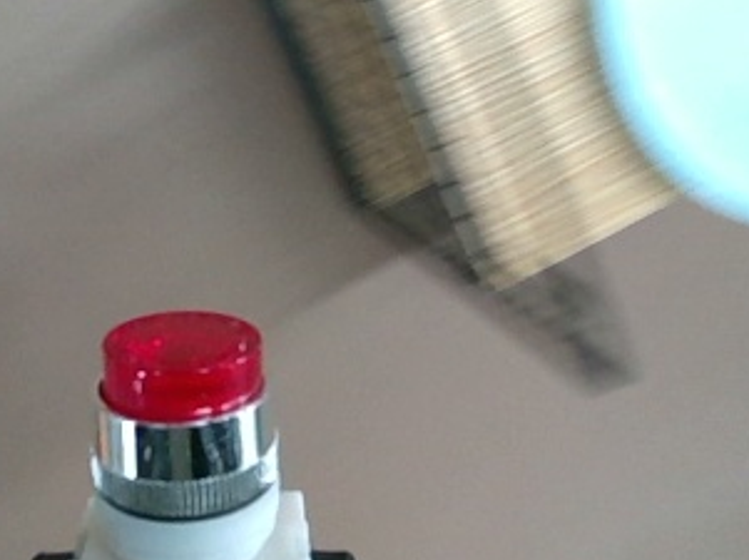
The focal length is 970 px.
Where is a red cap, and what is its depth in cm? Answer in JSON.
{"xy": [182, 369], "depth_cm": 13.6}
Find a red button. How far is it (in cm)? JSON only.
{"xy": [185, 459], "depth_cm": 13.6}
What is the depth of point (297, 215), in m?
0.498
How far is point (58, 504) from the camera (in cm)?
51.4
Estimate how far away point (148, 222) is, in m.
0.485
